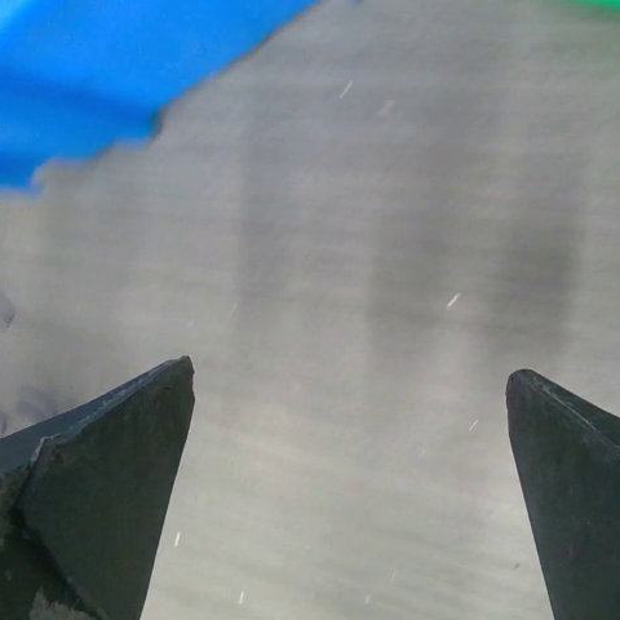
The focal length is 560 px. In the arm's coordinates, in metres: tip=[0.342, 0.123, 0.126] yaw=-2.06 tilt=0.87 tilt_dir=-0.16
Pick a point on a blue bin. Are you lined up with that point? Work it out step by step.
Blue bin: at (47, 78)
Where the gripper would land if it went straight down: (437, 332)
Offset right in the picture ≈ -0.140 m
Offset up in the picture ≈ 0.103 m
Picture right, in the arm's axes = (cos(yaw), sin(yaw)) = (cos(-2.06), sin(-2.06)) = (-0.470, -0.883)
Picture up, in the arm's axes = (-sin(yaw), cos(yaw)) = (0.883, -0.470)
Move = offset right × picture right + offset up × picture up = -0.140 × (-0.470, -0.883) + 0.103 × (0.883, -0.470) = (0.157, 0.075) m
New position = tip + move = (0.342, 0.123) + (0.157, 0.075) = (0.499, 0.198) m
Distance to move = √(0.157² + 0.075²) = 0.174 m
Lined up (within 0.02 m)? 0.174 ≥ 0.02, so no
